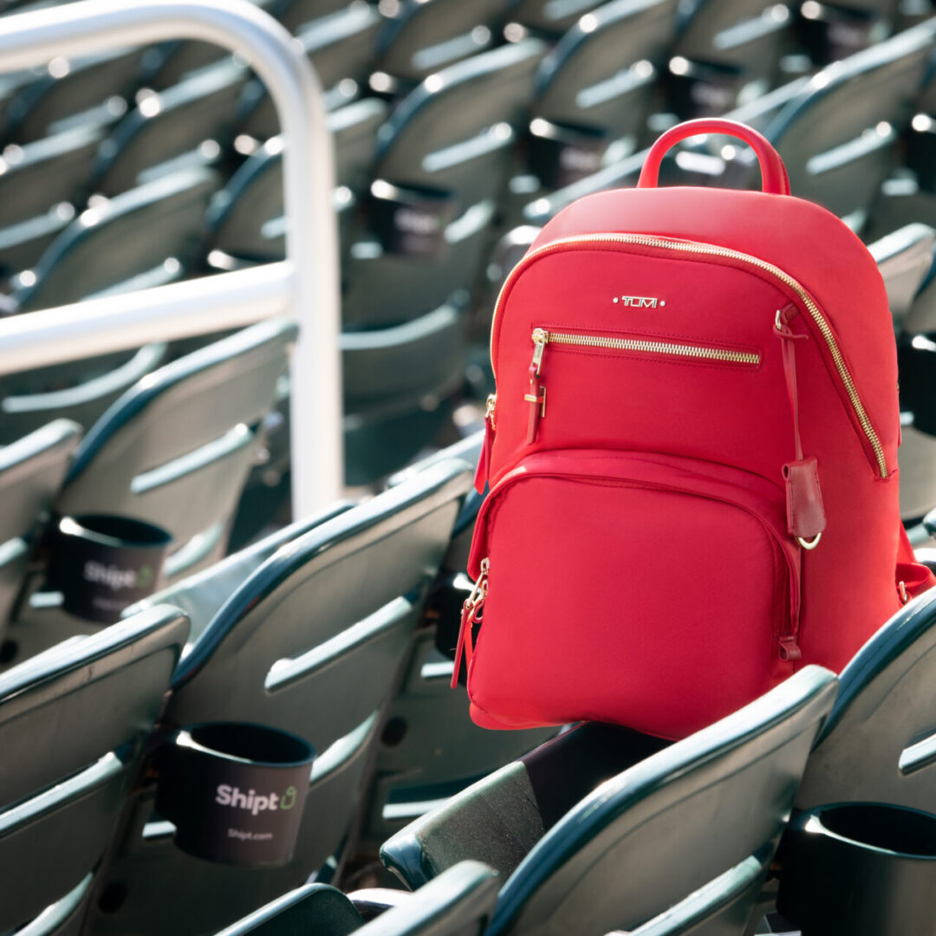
**Question:** Depth to the gold zipper at (744,260), please. Give it in feet.
**Answer:** 4.6 feet

**Question:** Which is at less depth: the spot at pixel (649,783) or the front zip pocket at (632,593)?
**Answer:** the spot at pixel (649,783)

**Question:** I want to know how far the backpack top handle is from the camera. Give it in feet.
**Answer:** 4.9 feet

**Question:** How far apart are the red backpack at (685,457) and the front zip pocket at (632,593) in real space, point to point (feet)?
**Answer:** 0.3 feet

**Question:** How far is the red backpack from where the picture was taken (feet)?
**Answer:** 4.7 feet

**Question:** How far does the gold zipper at (744,260) sit from the backpack top handle at (719,126) (feet)?
**Answer:** 0.4 feet

